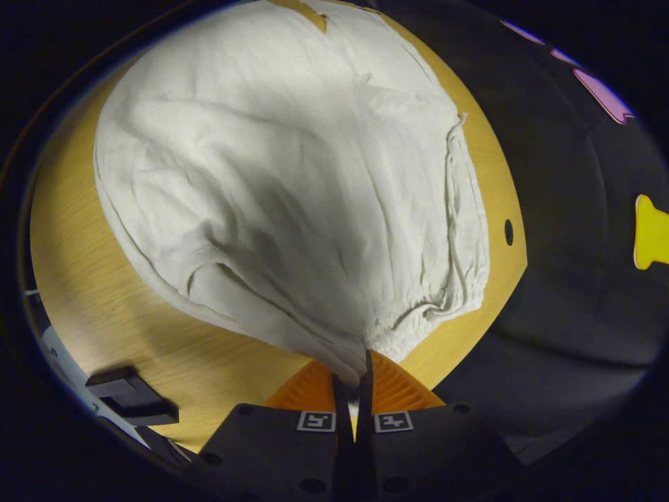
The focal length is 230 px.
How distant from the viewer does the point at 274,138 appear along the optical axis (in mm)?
131

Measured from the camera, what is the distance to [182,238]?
4.15 inches

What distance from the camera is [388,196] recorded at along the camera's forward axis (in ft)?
0.565

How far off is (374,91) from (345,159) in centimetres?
11.2

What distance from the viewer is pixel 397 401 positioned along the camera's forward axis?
7.1 centimetres

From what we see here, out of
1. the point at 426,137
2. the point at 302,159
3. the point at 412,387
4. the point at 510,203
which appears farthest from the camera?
the point at 510,203

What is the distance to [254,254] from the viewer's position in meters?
0.126

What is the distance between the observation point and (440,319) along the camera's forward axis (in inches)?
7.24

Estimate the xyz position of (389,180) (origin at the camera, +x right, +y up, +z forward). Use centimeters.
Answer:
(4.5, 6.7, 17.3)

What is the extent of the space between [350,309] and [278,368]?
0.234 feet

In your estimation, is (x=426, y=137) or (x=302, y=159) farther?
(x=426, y=137)

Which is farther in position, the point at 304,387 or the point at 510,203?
the point at 510,203

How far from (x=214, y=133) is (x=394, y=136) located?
0.157m

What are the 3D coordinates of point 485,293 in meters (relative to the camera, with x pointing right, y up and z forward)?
(0.235, -0.076, 0.286)

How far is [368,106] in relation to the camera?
6.66 inches

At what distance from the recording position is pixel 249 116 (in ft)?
0.391

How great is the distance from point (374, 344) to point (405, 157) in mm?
191

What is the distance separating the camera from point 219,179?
11.6 cm

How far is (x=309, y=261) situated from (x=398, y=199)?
0.096m

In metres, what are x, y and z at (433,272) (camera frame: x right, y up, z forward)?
(0.093, -0.022, 0.193)

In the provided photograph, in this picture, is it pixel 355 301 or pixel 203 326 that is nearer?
pixel 203 326

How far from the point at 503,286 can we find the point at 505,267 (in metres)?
0.042

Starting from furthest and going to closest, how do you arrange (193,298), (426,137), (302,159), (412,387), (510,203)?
(510,203) → (426,137) → (302,159) → (193,298) → (412,387)
